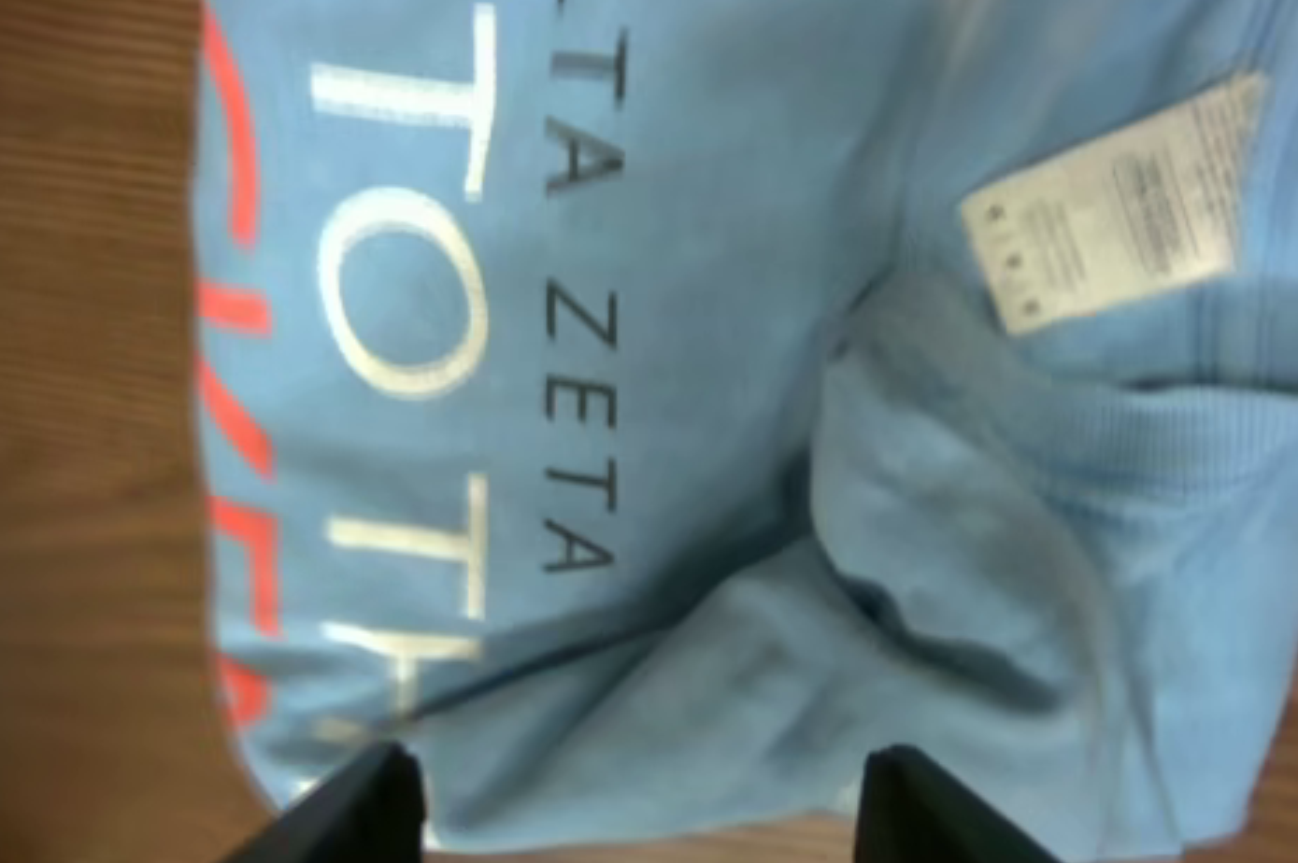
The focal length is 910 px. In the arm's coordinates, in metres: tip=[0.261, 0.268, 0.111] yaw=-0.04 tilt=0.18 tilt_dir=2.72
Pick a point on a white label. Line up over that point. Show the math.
White label: pixel (1105, 225)
Going straight down, the gripper lands at: (717, 485)
Offset right in the picture ≈ 0.061 m
Offset up in the picture ≈ 0.050 m
Picture right, in the arm's axes = (cos(yaw), sin(yaw)) = (cos(-0.04), sin(-0.04)) = (0.999, -0.040)
Picture up, in the arm's axes = (-sin(yaw), cos(yaw)) = (0.040, 0.999)
Move = offset right × picture right + offset up × picture up = 0.061 × (0.999, -0.040) + 0.050 × (0.040, 0.999) = (0.063, 0.048) m
Target = tip + move = (0.261, 0.268) + (0.063, 0.048) = (0.324, 0.316) m
Distance to move = √(0.063² + 0.048²) = 0.079 m
Already lined up (within 0.02 m)? 0.079 ≥ 0.02, so no
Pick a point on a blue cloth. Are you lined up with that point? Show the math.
Blue cloth: pixel (688, 528)
Going straight down, the gripper lands at: (717, 485)
Offset right in the picture ≈ -0.006 m
Offset up in the picture ≈ -0.008 m
Picture right, in the arm's axes = (cos(yaw), sin(yaw)) = (cos(-0.04), sin(-0.04)) = (0.999, -0.040)
Picture up, in the arm's axes = (-sin(yaw), cos(yaw)) = (0.040, 0.999)
Move = offset right × picture right + offset up × picture up = -0.006 × (0.999, -0.040) + (-0.008) × (0.040, 0.999) = (-0.006, -0.008) m
Target = tip + move = (0.261, 0.268) + (-0.006, -0.008) = (0.255, 0.260) m
Distance to move = √((-0.006)² + (-0.008)²) = 0.010 m
Lined up (within 0.02 m)? 0.010 < 0.02, so yes
